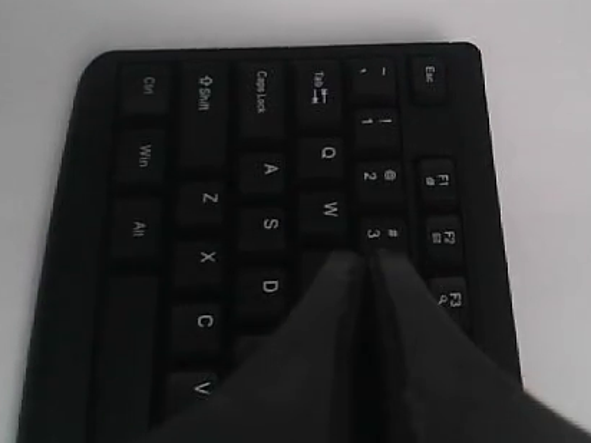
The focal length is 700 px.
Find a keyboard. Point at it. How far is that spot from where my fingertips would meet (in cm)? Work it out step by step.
Where the fingertips would meet: at (365, 341), depth ≈ 12.0 cm
Keyboard: at (218, 169), depth ≈ 22.4 cm
Forward = object depth - fingertip depth = 22.4 - 12.0 = 10.4 cm
Right of the fingertips ≈ -4.5 cm
Down from the fingertips ≈ -2.5 cm
Distance = √(forward² + right² + down²) = √(10.4² + (-4.5)² + (-2.5)²) = 11.6 cm
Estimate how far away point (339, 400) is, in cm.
7.1
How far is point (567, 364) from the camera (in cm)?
22.5
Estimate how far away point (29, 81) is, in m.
0.25
